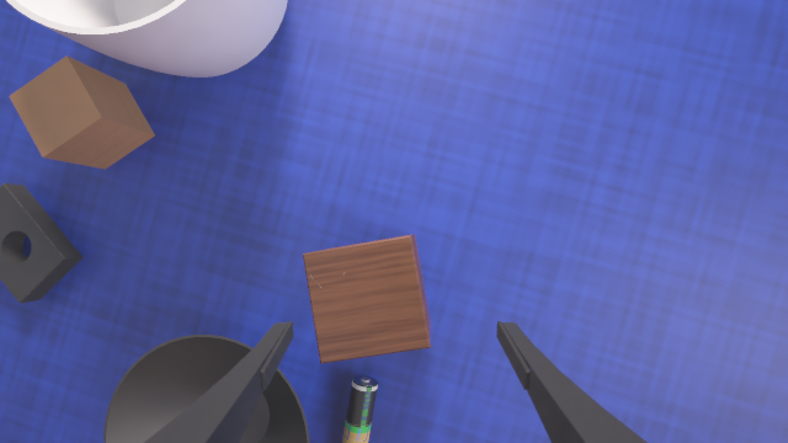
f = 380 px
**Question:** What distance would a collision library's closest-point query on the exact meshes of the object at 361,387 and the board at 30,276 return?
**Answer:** 18 centimetres.

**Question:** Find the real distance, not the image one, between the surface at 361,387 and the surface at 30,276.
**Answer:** 21 centimetres.

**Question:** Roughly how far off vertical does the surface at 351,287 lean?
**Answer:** 90°.

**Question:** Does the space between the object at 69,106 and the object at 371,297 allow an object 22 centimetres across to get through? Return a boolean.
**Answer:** False

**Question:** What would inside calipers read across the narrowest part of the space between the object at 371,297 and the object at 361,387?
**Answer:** 2 centimetres.

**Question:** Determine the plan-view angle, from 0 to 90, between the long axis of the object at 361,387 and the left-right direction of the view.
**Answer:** 80°.

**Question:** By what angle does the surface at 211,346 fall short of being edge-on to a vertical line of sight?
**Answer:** 45°.

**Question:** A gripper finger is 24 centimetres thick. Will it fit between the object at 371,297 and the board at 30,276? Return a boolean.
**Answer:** False

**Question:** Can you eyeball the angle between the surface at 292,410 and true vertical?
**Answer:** 46°.

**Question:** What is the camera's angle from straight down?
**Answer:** 5°.

